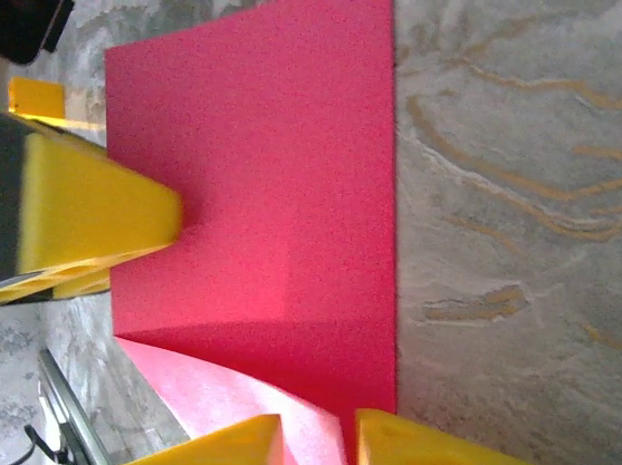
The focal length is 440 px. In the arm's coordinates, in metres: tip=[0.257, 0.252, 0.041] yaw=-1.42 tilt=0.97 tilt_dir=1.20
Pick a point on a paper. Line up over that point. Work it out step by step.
Paper: at (258, 167)
Going straight down, the gripper lands at: (399, 406)
Error right in the image: about -0.035 m
Error up in the image: about 0.064 m
Image right, in the arm's axes = (cos(yaw), sin(yaw)) = (cos(-1.42), sin(-1.42)) = (0.150, -0.989)
Image up, in the arm's axes = (-sin(yaw), cos(yaw)) = (0.989, 0.150)
Move = error right * image right + error up * image up = -0.035 * (0.150, -0.989) + 0.064 * (0.989, 0.150) = (0.058, 0.044) m
Goal = tip + move = (0.257, 0.252) + (0.058, 0.044) = (0.315, 0.296) m
Length of the move = sqrt(0.058^2 + 0.044^2) = 0.073 m
Lined up already (within 0.02 m)? 0.073 >= 0.02, so no
